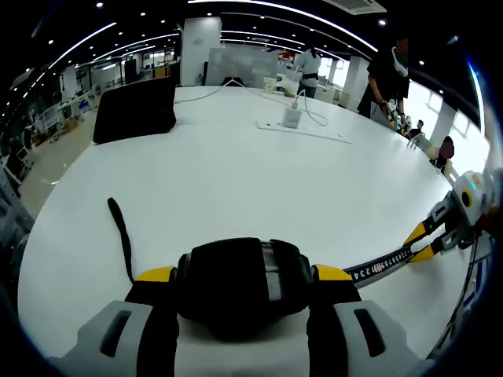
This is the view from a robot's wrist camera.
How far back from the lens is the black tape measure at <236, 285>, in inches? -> about 2.6 inches
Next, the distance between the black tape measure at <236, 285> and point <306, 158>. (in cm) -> about 30.0 centimeters
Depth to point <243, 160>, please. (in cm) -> about 28.3 centimeters
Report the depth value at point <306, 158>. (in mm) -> about 316 millimeters
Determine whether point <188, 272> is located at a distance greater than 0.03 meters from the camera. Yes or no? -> yes
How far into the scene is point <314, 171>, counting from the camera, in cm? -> about 28.5 centimeters
